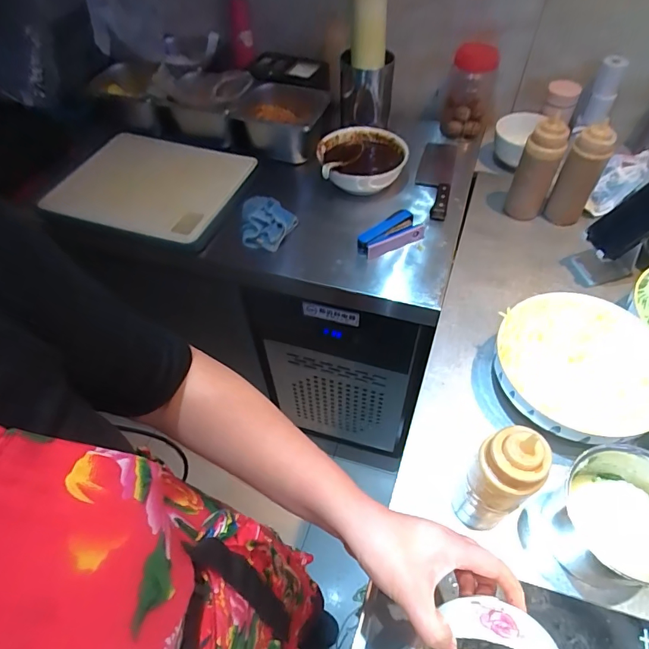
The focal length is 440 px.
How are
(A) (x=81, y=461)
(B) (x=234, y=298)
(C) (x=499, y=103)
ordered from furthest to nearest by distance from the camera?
1. (C) (x=499, y=103)
2. (B) (x=234, y=298)
3. (A) (x=81, y=461)

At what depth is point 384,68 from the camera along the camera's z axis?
920 millimetres

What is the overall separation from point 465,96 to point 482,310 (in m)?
0.56

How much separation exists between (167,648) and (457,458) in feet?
1.46

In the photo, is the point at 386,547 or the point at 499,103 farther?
the point at 499,103

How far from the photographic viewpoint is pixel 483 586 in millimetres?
347

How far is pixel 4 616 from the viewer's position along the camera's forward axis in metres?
0.16

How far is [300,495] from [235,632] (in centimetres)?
14.6

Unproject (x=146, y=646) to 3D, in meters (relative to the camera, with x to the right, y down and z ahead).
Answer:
(-0.091, 0.165, 0.209)

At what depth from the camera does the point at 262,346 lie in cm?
98.3

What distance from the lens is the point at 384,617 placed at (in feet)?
1.39

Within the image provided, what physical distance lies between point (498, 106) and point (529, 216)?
1.024 feet

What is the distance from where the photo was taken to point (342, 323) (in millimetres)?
828

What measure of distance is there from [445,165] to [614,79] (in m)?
0.37

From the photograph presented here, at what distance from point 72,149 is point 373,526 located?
47.20 inches

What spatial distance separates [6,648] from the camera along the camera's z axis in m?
0.16

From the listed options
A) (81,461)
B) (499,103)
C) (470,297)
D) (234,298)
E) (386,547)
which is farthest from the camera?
(499,103)

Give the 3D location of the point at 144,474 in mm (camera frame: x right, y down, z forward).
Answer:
(-99, 84, 237)

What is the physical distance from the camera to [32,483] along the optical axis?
18.2 centimetres

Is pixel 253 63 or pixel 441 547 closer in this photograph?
pixel 441 547

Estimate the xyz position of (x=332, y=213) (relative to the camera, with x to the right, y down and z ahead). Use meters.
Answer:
(0.019, -0.212, 0.885)

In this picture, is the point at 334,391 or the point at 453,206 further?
the point at 334,391

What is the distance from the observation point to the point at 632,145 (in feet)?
3.43
